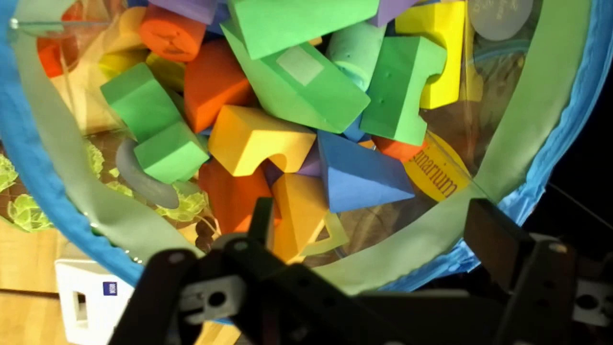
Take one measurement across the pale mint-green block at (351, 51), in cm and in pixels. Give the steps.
True span ≈ 3.8 cm
Endpoints: (329, 44), (377, 59)
Apparent span = sqrt((377 - 329)^2 + (59 - 44)^2) = 50 px
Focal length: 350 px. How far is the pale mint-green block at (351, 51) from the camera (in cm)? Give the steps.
Depth = focal length * true span / apparent span = 350 * 3.8 / 50 = 26.6 cm
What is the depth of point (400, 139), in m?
0.282
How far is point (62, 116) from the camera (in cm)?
17.5
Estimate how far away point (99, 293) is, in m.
0.593
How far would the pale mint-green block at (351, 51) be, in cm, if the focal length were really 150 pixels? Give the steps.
Depth = focal length * true span / apparent span = 150 * 3.8 / 50 = 11.4 cm
